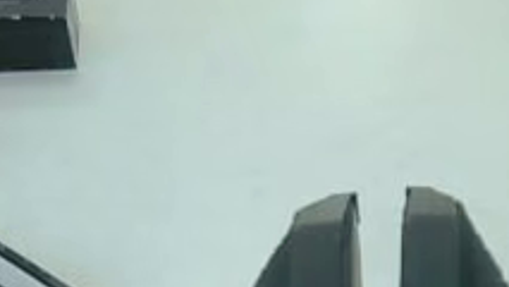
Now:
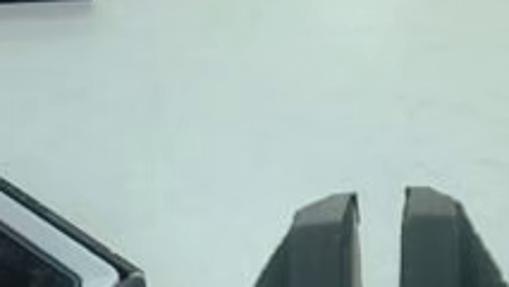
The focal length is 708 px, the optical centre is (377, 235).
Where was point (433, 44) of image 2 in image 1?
[422, 91]
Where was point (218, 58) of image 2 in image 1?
[213, 115]
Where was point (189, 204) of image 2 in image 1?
[187, 262]
